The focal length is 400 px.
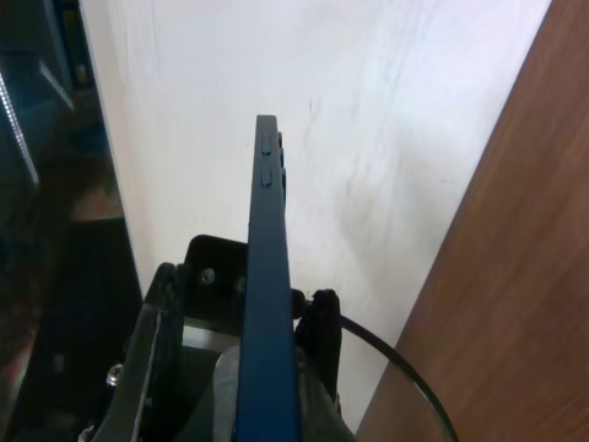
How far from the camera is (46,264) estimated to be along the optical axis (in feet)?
6.182

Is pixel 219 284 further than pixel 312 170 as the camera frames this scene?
No

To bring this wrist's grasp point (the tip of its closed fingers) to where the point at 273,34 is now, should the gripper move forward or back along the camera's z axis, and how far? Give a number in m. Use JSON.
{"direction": "forward", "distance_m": 0.226}

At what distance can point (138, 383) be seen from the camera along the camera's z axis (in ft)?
0.302

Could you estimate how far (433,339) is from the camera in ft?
1.832

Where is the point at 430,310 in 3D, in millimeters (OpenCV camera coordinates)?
(188, 124, 564)

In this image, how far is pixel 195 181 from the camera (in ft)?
1.284

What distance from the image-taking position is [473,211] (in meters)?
0.468

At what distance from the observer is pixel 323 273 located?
1.722ft

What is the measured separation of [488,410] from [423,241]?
208mm

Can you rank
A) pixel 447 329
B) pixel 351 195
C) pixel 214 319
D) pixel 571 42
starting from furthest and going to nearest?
pixel 447 329 → pixel 351 195 → pixel 571 42 → pixel 214 319

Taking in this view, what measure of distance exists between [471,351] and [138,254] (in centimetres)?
40.5

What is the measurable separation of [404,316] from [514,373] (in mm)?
222

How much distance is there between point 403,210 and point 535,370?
209 mm

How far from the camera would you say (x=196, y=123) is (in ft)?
1.162

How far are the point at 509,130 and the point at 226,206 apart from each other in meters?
0.298

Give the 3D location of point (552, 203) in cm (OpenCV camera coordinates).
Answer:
(23.1, -1.6, 36.5)

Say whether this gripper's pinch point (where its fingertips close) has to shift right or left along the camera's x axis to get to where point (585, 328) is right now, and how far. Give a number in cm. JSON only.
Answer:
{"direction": "right", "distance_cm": 24.7}

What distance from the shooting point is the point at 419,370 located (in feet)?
1.976

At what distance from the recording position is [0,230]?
5.749 feet

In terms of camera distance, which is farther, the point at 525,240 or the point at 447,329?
the point at 447,329

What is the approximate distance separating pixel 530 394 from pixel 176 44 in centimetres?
45.8

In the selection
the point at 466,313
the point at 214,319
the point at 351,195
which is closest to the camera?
the point at 214,319

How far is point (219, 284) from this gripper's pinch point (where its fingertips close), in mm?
109

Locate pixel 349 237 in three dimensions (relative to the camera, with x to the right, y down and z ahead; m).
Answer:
(0.066, 0.020, 0.493)

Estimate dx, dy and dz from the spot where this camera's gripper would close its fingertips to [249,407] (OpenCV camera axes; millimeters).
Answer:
(-2, -5, -33)

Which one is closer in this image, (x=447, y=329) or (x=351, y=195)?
(x=351, y=195)
